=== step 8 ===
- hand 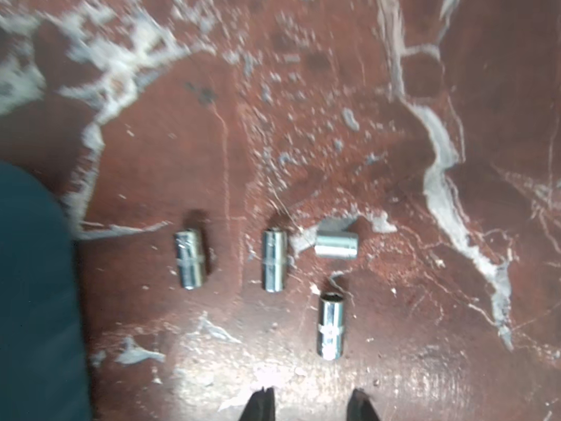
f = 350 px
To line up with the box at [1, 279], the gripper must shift left.
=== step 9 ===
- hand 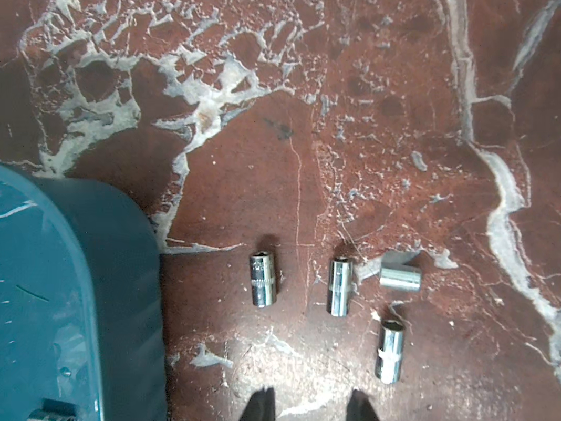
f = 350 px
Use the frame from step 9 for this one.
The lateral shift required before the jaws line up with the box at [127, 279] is 8.1 cm left.
